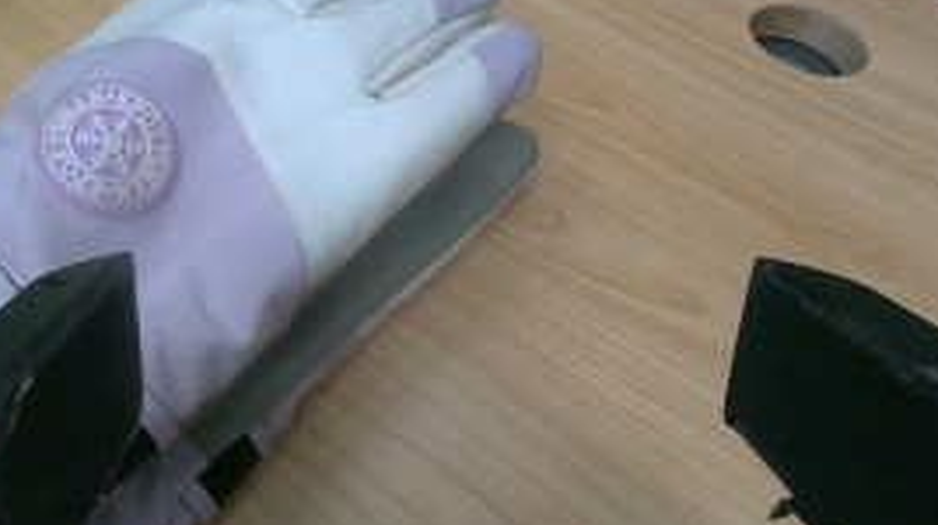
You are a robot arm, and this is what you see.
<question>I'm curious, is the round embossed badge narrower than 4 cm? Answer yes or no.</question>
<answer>yes</answer>
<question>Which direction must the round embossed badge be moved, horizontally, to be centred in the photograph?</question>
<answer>right</answer>
